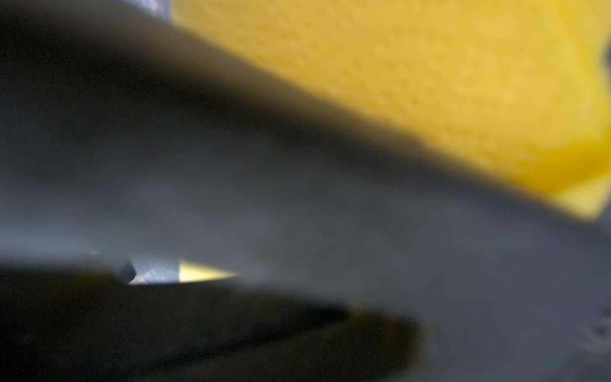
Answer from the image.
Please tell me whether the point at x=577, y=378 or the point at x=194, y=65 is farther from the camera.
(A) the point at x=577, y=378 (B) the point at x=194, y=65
(A) the point at x=577, y=378
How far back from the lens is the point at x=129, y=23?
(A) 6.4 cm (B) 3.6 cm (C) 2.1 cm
(C) 2.1 cm
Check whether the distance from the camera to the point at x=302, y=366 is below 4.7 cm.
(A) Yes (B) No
(A) Yes
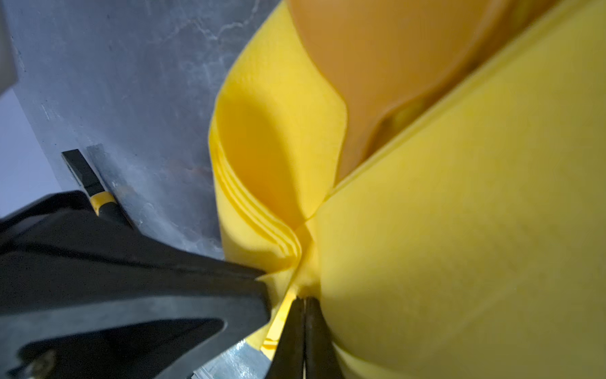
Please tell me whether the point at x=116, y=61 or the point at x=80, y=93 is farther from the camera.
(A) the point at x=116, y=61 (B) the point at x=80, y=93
(B) the point at x=80, y=93
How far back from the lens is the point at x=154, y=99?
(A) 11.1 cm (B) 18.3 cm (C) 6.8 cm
(A) 11.1 cm
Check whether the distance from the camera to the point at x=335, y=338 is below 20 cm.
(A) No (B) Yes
(B) Yes
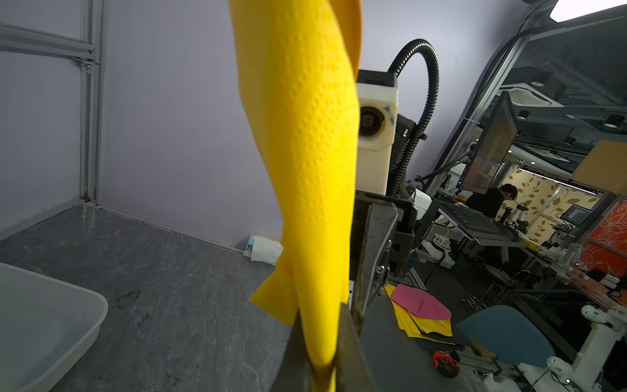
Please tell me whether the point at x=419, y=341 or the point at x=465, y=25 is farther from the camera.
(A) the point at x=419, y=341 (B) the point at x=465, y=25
(A) the point at x=419, y=341
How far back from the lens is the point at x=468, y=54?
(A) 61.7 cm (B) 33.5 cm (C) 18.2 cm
(A) 61.7 cm
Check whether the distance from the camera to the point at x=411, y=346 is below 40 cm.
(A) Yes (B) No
(B) No
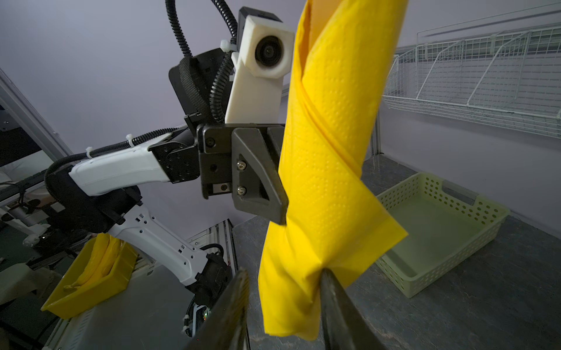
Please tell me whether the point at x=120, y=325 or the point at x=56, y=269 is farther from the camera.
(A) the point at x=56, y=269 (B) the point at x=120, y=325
(A) the point at x=56, y=269
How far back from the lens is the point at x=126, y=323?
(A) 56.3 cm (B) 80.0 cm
(A) 56.3 cm
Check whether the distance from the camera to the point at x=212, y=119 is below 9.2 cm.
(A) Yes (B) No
(B) No
